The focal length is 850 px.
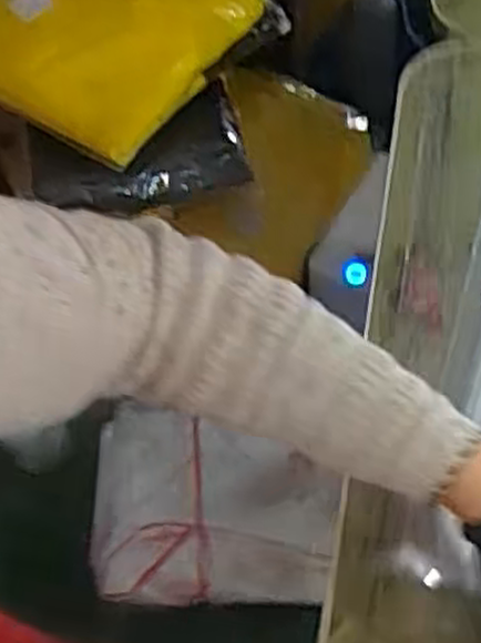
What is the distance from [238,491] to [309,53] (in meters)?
0.702

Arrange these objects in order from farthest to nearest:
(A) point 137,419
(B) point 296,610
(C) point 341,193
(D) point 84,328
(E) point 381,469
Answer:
(C) point 341,193 → (A) point 137,419 → (B) point 296,610 → (E) point 381,469 → (D) point 84,328

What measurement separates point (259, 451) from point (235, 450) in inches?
1.17

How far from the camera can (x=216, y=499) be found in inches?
37.14

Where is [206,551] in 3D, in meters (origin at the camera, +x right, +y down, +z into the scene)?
(-0.037, 0.249, 0.906)

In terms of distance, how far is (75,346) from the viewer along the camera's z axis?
351 mm

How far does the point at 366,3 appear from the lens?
3.934ft

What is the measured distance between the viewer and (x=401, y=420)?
39.7 cm

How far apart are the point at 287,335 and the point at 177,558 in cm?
56.3

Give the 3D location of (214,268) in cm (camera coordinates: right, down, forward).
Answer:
(-1.2, -2.5, 42.7)

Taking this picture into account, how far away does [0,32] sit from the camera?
89.9 cm

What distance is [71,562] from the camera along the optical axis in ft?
3.163

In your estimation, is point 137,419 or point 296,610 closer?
point 296,610

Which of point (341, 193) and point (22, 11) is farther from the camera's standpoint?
point (341, 193)

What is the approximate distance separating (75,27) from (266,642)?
25.49 inches

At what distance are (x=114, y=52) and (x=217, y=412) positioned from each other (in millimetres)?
554

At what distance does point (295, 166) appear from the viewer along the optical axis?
1.099 m

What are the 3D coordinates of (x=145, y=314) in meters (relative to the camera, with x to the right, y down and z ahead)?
(-0.044, -0.002, 0.406)

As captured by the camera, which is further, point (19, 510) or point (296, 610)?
point (19, 510)

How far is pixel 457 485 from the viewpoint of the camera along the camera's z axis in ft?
1.274

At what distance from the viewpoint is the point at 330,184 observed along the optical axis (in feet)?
3.606

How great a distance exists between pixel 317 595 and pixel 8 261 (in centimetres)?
66.4

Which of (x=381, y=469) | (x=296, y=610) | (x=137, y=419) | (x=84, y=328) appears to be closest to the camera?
(x=84, y=328)
